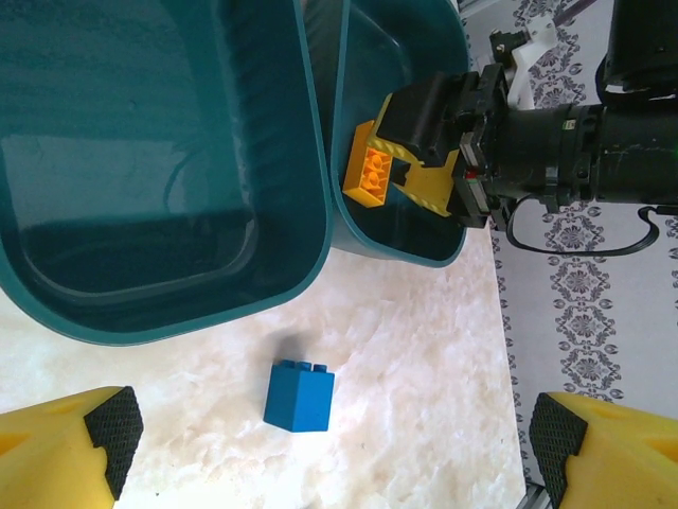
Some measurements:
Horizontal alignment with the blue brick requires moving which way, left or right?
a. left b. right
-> a. left
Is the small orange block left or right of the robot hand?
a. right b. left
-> a. right
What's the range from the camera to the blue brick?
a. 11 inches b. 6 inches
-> a. 11 inches
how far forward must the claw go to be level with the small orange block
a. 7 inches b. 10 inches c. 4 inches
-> b. 10 inches
